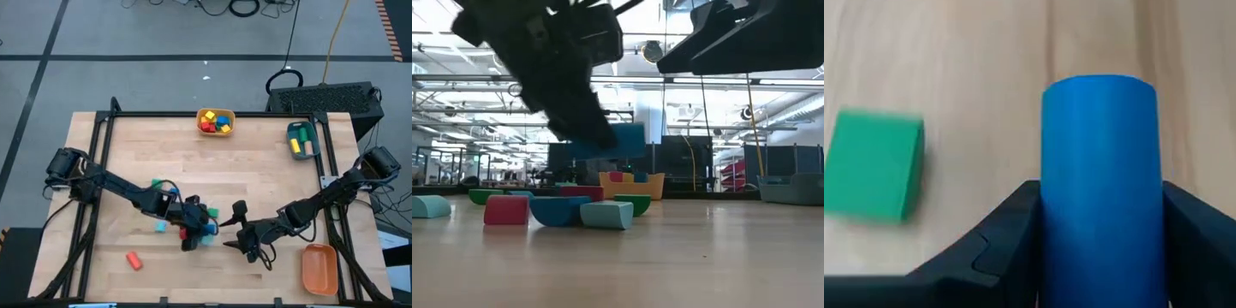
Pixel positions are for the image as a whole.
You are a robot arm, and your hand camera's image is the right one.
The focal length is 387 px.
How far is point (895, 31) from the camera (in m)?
0.17
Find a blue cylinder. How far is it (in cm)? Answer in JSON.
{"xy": [1102, 194], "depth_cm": 8.1}
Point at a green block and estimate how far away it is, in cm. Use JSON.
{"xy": [869, 165], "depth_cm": 13.3}
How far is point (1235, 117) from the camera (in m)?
0.20
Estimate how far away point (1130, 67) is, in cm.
19.3
